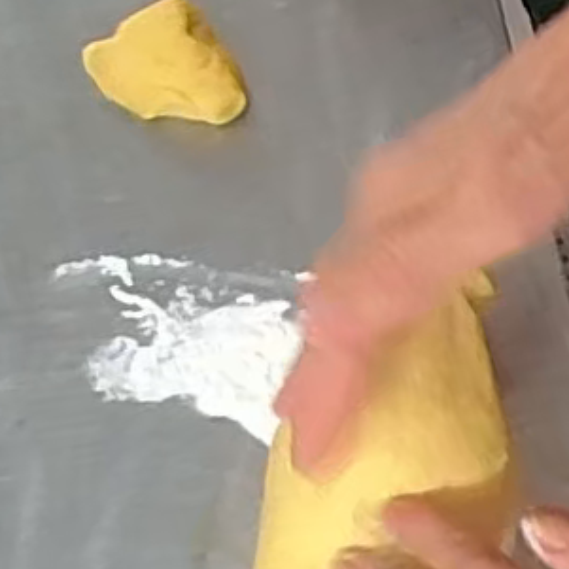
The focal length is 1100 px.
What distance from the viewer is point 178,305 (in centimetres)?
45.4

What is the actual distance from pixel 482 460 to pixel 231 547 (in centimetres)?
11.1

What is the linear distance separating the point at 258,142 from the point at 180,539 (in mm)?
164

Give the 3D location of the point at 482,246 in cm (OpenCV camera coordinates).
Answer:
(5.0, -1.0, 28.1)

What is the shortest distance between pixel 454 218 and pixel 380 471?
11.3cm

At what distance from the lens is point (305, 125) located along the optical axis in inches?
18.61

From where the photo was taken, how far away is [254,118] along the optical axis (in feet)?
1.553

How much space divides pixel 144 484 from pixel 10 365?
7.3cm

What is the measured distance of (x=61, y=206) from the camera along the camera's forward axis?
46.8 centimetres

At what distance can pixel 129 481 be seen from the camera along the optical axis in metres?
0.431

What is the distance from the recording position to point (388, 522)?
359mm

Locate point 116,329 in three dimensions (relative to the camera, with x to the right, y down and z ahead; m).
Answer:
(-0.068, 0.018, 0.452)

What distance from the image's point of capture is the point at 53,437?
0.437 metres

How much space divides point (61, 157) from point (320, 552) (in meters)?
0.204

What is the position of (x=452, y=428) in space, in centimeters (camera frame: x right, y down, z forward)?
(5.4, 4.5, 36.3)

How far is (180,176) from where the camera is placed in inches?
18.49

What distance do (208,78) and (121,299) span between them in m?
0.098

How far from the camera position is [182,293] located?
45.5 cm
